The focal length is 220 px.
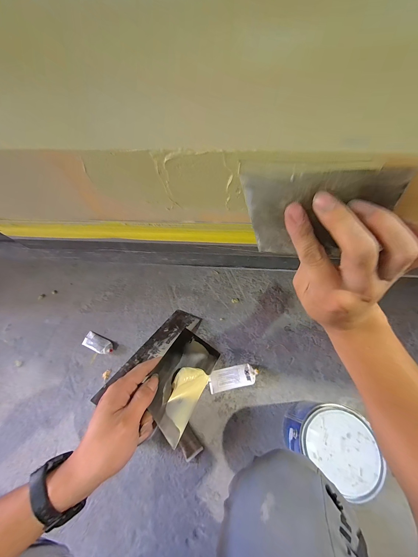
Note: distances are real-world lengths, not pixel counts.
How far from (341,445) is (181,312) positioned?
1.619ft

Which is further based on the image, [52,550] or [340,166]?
[52,550]

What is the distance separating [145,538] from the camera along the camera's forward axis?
1.554 feet

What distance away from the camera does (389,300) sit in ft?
2.367

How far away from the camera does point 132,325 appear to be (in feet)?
2.286

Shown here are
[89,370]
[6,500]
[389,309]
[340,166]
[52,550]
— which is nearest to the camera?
[340,166]

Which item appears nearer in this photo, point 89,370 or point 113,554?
point 113,554

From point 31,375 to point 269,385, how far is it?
0.673 meters

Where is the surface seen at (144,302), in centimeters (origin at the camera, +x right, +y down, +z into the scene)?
(-21.6, 7.9, 73.0)

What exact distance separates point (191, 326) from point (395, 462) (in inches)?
19.57

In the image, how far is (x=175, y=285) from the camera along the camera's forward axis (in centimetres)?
75.0

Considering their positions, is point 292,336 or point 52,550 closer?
point 52,550

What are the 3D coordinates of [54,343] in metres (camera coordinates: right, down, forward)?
(-0.476, 0.201, 0.672)

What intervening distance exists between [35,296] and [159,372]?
67.4 cm

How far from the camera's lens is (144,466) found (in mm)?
528

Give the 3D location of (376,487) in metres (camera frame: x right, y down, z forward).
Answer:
(0.293, 0.365, 0.381)

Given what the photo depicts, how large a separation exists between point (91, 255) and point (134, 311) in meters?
0.343

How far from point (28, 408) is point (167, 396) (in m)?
0.559

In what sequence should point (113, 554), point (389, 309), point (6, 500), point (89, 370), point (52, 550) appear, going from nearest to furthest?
point (6, 500) < point (52, 550) < point (113, 554) < point (89, 370) < point (389, 309)

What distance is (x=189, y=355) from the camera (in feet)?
1.102

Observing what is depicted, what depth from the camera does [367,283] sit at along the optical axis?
6.66 inches

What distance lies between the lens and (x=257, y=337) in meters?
0.657

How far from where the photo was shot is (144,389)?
0.266 m
